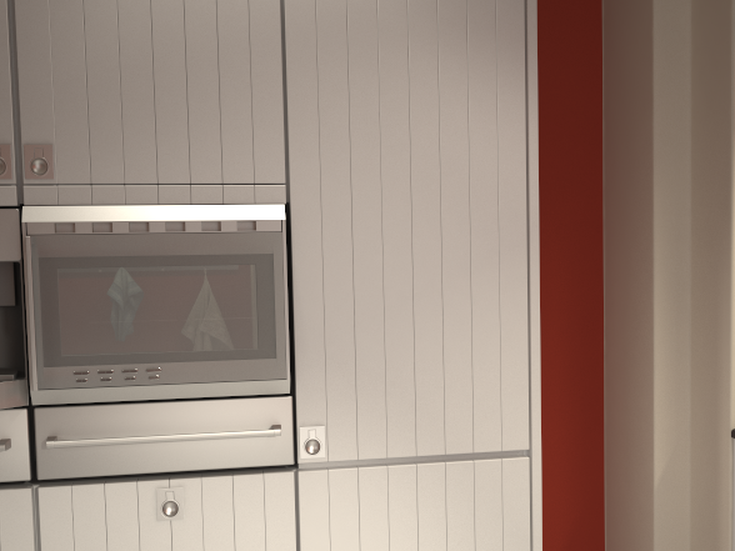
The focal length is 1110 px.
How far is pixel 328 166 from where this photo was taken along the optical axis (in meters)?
2.81

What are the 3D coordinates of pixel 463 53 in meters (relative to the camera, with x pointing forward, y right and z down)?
(2.85, 0.25, -0.57)

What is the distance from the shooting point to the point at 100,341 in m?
2.72

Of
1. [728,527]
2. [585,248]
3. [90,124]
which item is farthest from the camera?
[585,248]

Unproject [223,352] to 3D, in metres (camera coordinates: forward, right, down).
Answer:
(2.76, -0.35, 0.19)

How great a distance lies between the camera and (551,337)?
12.0 ft

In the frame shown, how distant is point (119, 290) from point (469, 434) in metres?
0.95

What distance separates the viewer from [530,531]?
116 inches

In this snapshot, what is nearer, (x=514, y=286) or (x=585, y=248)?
(x=514, y=286)

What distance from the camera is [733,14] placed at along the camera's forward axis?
2.99m

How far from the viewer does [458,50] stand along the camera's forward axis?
2.85 m

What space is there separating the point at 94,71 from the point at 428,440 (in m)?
1.22

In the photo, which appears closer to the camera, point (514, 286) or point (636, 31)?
point (514, 286)

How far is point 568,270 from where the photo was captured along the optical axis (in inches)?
145

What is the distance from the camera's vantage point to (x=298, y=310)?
2.81 metres

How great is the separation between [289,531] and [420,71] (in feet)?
3.98

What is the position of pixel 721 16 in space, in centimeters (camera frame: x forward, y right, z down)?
(306, 99, -72)

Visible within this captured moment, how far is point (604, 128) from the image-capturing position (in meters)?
3.66

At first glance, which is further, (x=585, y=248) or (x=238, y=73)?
(x=585, y=248)

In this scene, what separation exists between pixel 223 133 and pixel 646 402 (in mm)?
1520

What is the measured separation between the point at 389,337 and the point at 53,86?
1.00m

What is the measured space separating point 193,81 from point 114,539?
1.13 metres

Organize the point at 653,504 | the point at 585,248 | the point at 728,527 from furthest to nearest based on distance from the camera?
1. the point at 585,248
2. the point at 653,504
3. the point at 728,527
